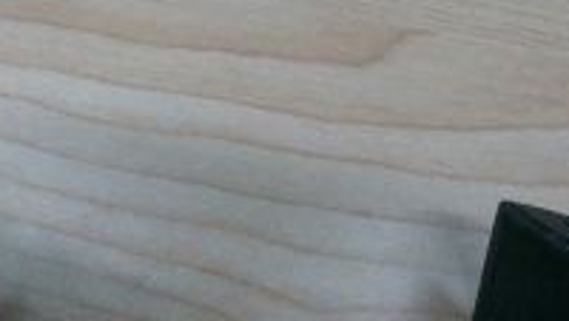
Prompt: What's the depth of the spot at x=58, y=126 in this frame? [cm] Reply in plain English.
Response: The spot at x=58, y=126 sits 11.5 cm from the camera.

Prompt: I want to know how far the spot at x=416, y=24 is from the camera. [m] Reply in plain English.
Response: Seen from the camera, the spot at x=416, y=24 lies at a depth of 0.141 m.

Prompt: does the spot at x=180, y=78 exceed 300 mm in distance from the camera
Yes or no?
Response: No.

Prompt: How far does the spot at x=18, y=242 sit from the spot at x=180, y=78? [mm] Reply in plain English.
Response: From the spot at x=180, y=78 to the spot at x=18, y=242 it is 46 mm.

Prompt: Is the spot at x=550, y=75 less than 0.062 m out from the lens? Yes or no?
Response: No.

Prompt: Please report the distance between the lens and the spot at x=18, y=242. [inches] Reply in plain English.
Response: From the lens, the spot at x=18, y=242 is about 4.0 in away.

